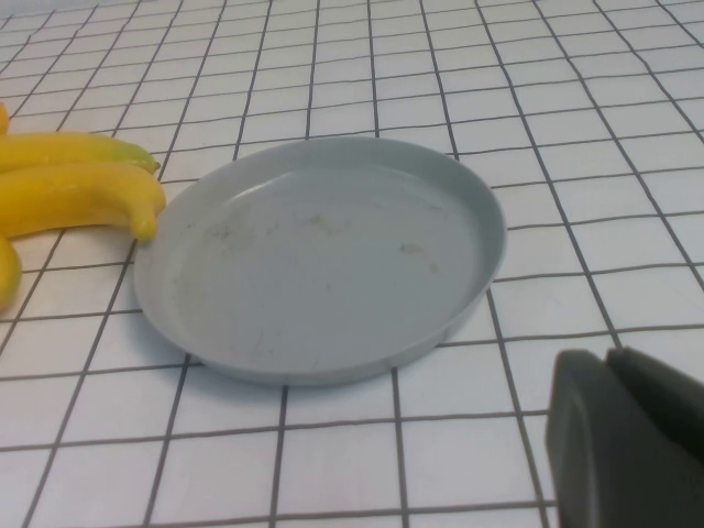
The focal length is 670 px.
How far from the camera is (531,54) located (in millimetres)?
518

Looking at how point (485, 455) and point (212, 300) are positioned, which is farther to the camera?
point (212, 300)

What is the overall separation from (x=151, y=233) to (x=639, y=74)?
0.353 m

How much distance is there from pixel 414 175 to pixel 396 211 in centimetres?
3.2

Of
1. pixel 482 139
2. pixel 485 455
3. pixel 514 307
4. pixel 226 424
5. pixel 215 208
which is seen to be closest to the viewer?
pixel 485 455

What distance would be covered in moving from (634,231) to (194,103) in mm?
342

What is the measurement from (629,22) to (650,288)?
0.319 meters

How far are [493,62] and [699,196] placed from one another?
0.689 feet

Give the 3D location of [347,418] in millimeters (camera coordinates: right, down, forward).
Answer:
(-1, 59, 281)

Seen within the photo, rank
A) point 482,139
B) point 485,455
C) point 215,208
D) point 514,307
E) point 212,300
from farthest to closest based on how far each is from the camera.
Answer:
point 482,139 → point 215,208 → point 212,300 → point 514,307 → point 485,455

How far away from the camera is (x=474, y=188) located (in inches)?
14.51

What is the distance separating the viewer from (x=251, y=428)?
28.4cm

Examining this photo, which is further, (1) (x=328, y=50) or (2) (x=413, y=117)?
(1) (x=328, y=50)

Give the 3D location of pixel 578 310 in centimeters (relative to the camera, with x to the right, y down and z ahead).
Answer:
(10.6, 1.5, 31.1)

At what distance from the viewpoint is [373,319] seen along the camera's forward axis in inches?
12.54

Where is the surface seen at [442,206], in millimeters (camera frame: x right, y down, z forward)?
(53, -41, 377)

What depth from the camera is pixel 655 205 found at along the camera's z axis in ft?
1.191

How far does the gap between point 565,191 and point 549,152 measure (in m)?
0.044

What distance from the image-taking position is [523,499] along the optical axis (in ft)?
0.801

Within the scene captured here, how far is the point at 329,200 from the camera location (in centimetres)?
39.8

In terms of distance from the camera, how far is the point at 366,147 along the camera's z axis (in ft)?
1.359

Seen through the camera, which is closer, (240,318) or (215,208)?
(240,318)

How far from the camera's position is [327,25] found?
2.016 ft
